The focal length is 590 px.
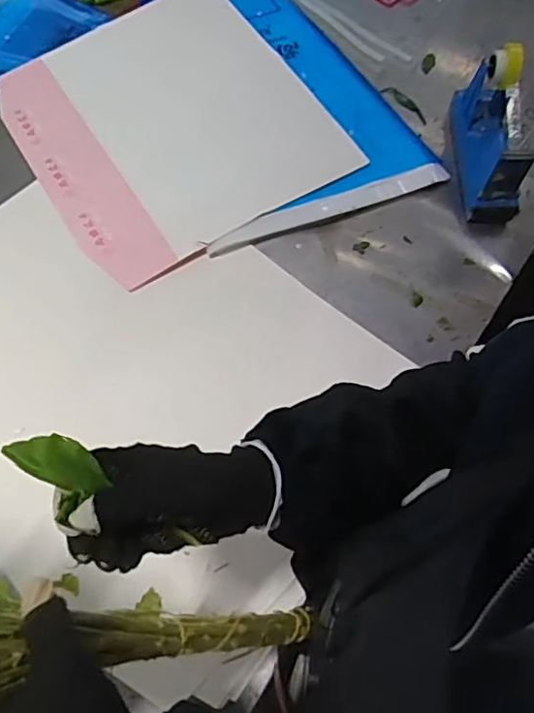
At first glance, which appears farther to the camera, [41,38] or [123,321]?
[41,38]

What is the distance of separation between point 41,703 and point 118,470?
0.434 ft

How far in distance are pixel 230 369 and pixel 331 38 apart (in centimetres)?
58.3

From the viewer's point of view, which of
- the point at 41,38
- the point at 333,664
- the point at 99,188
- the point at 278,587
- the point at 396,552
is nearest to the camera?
the point at 396,552

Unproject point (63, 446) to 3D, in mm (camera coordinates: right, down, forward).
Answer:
(-129, 57, 374)

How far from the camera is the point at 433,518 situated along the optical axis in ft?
1.157

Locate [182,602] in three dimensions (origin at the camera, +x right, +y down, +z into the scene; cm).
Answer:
(-8.6, 25.0, 60.7)

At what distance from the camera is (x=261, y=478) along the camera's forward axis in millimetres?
394

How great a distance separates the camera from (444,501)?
13.88 inches

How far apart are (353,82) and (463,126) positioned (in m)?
0.179

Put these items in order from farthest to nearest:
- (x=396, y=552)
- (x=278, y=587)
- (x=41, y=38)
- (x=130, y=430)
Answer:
1. (x=41, y=38)
2. (x=130, y=430)
3. (x=278, y=587)
4. (x=396, y=552)

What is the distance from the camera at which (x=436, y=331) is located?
755mm

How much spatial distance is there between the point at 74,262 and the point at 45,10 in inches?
20.21

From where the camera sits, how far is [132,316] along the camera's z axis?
74.3 centimetres

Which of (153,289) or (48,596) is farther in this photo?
(153,289)

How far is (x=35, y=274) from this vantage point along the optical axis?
0.752 metres

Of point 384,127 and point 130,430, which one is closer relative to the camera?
point 130,430

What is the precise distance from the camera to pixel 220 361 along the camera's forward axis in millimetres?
750

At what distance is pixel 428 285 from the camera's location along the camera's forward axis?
0.785 m

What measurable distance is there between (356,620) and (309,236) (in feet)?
1.687

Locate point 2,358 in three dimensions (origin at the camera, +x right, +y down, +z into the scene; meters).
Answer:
(-0.325, 0.003, 0.721)

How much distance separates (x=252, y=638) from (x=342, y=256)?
0.488 meters

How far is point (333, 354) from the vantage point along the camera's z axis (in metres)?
0.745
